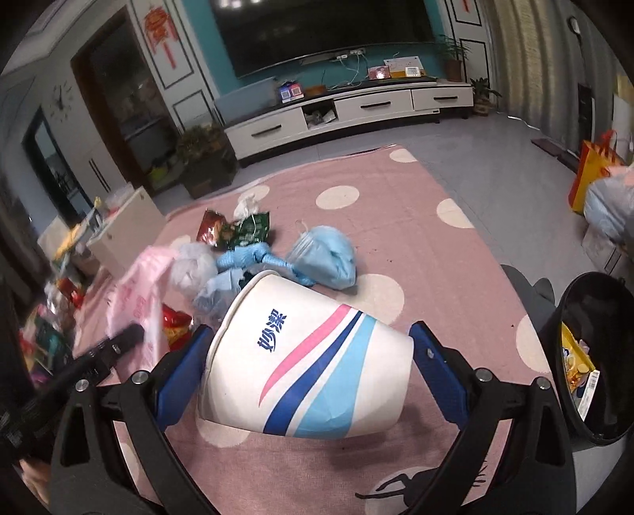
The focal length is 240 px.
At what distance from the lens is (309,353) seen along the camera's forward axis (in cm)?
9.3

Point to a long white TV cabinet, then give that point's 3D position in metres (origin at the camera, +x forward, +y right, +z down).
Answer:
(348,111), at (1.577, 0.255, -1.082)

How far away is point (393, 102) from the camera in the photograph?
1.516 metres

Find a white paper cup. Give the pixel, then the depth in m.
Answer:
(308, 364), 0.090 m

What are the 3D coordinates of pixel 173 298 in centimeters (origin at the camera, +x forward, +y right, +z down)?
(33.5, -22.1, 6.6)

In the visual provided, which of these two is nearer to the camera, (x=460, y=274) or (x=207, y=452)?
(x=207, y=452)

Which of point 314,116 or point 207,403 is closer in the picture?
point 207,403

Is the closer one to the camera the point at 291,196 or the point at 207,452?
the point at 207,452

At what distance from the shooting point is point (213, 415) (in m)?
0.084

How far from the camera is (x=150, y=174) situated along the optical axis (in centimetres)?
251.2

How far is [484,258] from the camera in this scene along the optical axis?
0.777 ft

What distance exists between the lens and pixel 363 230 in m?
0.325

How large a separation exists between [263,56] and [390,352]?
2127 mm

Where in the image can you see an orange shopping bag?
(591, 170)

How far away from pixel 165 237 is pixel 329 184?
1.279 feet

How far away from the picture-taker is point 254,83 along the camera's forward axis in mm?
1441

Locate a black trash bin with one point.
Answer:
[586, 357]

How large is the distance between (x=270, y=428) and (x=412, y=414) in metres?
0.138

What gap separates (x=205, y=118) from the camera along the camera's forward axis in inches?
69.90

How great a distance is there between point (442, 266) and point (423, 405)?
154 millimetres

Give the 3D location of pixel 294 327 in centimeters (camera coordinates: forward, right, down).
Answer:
(10.0, -0.8, 3.0)

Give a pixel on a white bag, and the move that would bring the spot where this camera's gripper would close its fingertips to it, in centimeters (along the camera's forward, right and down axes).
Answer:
(193, 265), offset (14.9, -15.1, -2.6)
